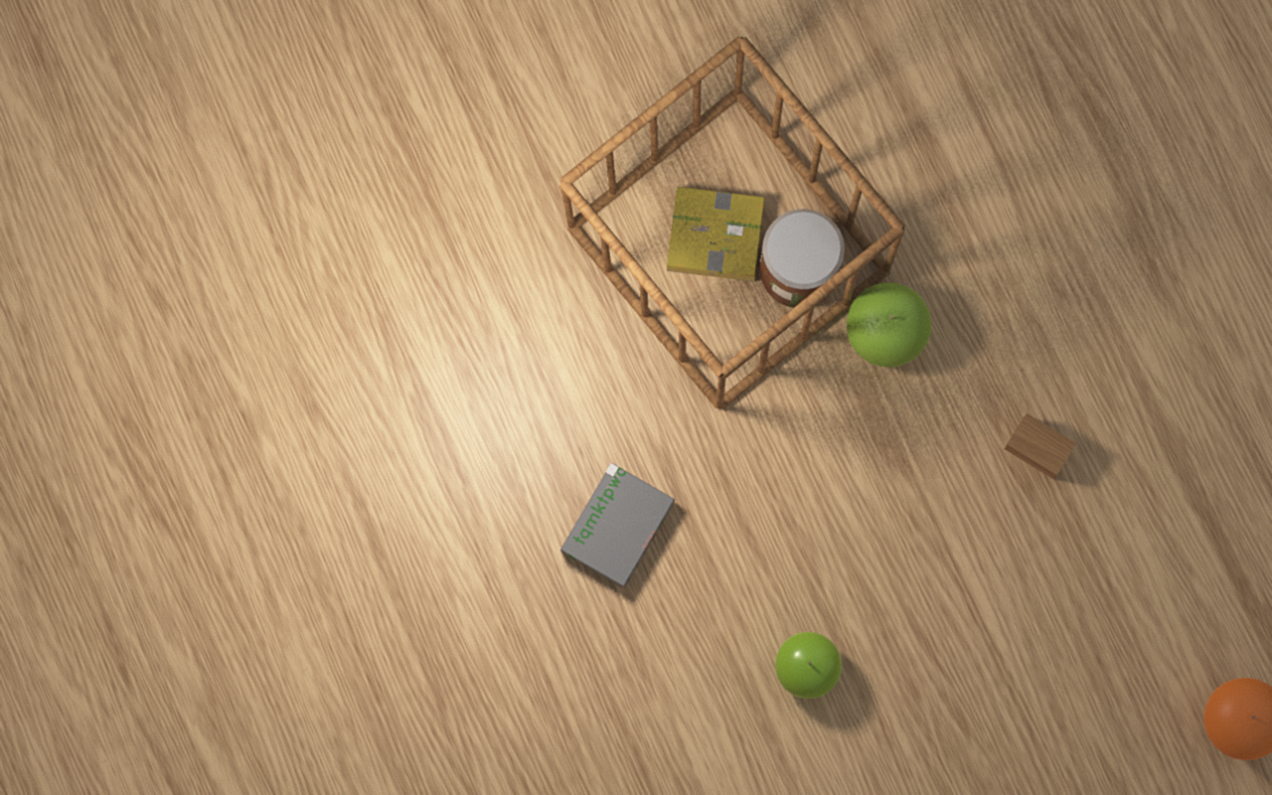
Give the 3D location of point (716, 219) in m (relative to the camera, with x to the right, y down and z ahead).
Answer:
(0.076, -0.167, 2.902)

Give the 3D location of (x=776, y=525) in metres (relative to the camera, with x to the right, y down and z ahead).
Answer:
(0.131, 0.119, 2.887)

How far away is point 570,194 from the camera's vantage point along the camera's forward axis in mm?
2728

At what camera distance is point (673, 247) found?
2.90 meters

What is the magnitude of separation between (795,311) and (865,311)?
15.5cm

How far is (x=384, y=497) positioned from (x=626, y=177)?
37.7cm

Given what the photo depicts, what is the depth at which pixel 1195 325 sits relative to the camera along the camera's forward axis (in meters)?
2.91

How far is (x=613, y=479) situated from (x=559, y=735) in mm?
241

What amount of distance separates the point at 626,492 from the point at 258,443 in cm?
34.9

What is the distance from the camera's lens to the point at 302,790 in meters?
2.86

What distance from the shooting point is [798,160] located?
292.4 cm

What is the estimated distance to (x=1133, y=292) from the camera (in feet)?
9.56

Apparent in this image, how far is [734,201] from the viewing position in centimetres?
290.4

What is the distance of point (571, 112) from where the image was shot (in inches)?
116.00
